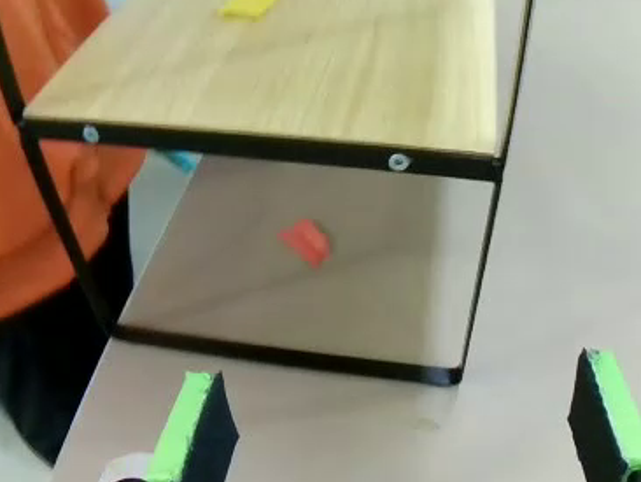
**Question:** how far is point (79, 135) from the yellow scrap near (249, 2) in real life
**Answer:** About 11.4 centimetres apart.

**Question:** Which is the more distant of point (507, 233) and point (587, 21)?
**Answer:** Point (587, 21) is farther.

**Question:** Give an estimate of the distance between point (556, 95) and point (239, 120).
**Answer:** Roughly 37.5 centimetres.

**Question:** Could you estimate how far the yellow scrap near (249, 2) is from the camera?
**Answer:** 30.7 centimetres from the camera.

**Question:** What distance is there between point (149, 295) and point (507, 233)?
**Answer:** roughly 23.8 centimetres

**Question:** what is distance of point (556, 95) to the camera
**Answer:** It's about 51.8 centimetres away.

